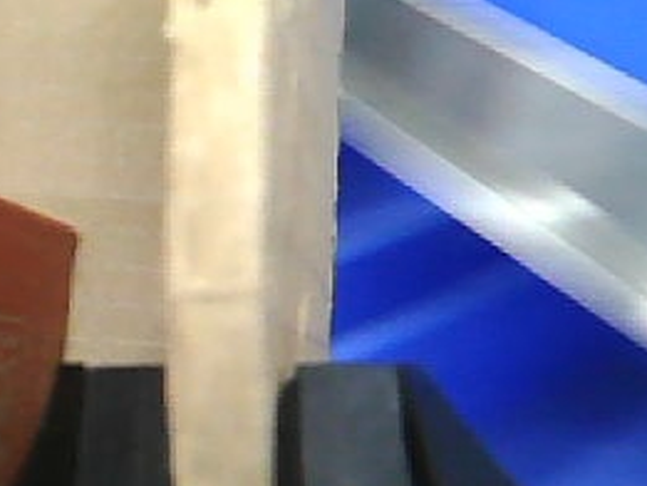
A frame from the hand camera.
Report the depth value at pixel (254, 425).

Approximately 8.6 cm.

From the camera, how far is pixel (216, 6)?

Approximately 8.2 cm.

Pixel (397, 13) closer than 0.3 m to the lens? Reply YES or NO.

NO.

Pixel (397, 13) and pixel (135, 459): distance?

Approximately 56.5 cm.

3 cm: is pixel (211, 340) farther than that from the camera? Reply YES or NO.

YES.

